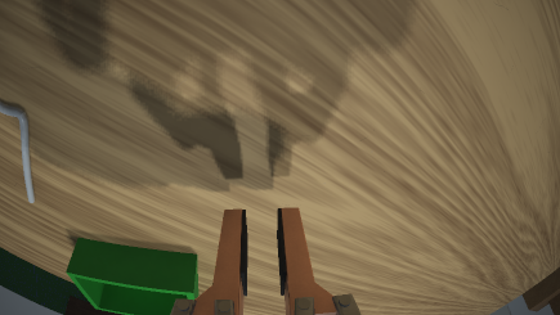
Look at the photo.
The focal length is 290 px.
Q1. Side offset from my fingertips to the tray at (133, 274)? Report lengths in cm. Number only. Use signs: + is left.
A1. +9.5

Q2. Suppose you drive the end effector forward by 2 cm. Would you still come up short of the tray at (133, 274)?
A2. No.

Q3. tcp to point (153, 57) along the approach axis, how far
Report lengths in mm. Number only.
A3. 24

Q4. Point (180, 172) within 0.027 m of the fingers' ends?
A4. No.

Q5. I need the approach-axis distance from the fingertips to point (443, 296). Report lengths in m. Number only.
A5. 0.058

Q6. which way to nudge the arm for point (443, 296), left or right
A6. right

